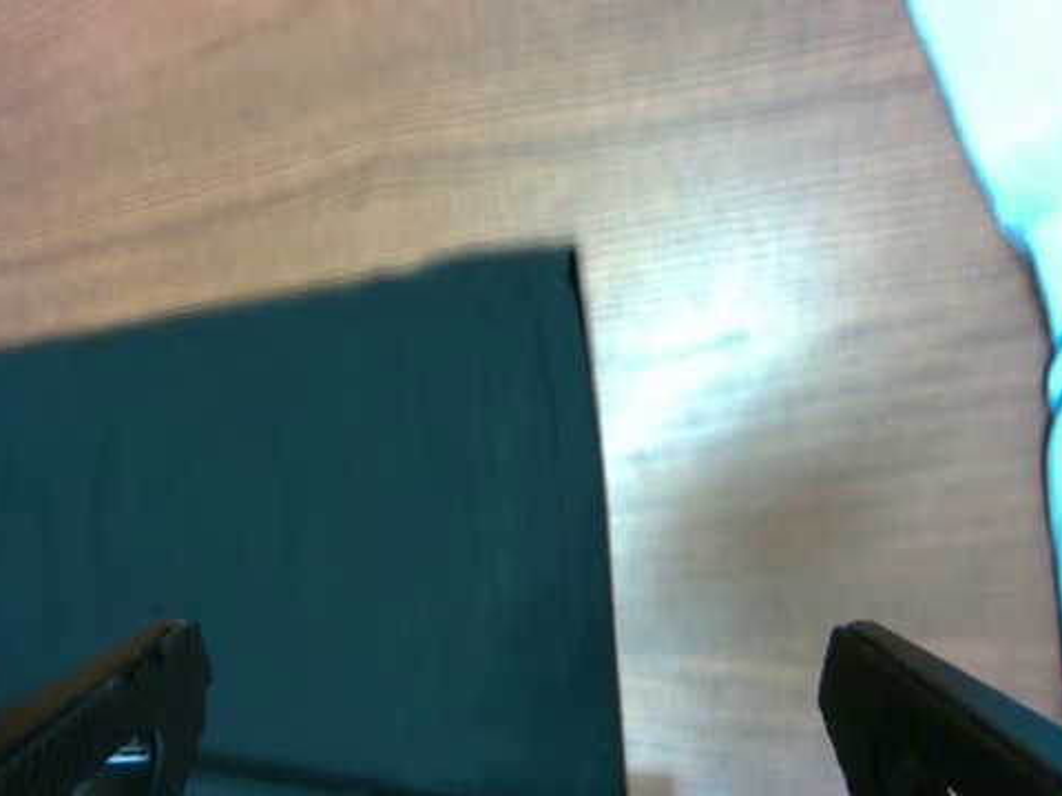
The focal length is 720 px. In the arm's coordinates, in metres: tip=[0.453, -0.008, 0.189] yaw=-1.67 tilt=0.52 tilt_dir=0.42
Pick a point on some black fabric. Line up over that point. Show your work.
Black fabric: pixel (290, 472)
Spot straight below the gripper: (652, 493)
Error right in the image ≈ -0.166 m
Error up in the image ≈ 0.003 m
Image right, in the arm's axes = (cos(yaw), sin(yaw)) = (cos(-1.67), sin(-1.67)) = (-0.099, -0.995)
Image up, in the arm's axes = (-sin(yaw), cos(yaw)) = (0.995, -0.099)
Move = error right * image right + error up * image up = -0.166 * (-0.099, -0.995) + 0.003 * (0.995, -0.099) = (0.019, 0.165) m
New position = tip + move = (0.453, -0.008) + (0.019, 0.165) = (0.472, 0.157) m
Length of the move = sqrt(0.019^2 + 0.165^2) = 0.166 m
Lined up before the move (within 0.02 m)? 0.166 >= 0.02, so no
